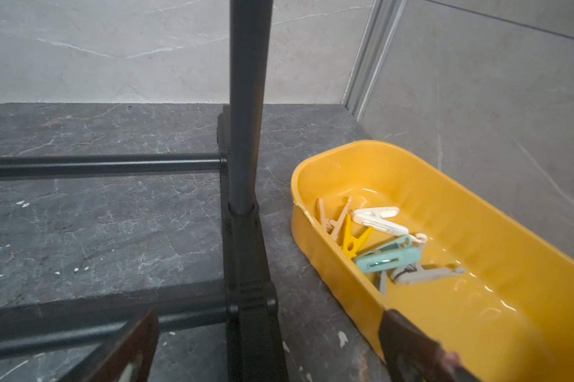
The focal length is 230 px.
Measured from the camera, the small yellow tray at (523, 231) is 0.198 meters away.
For alignment with the small yellow tray at (523, 231), the direction of travel is right.
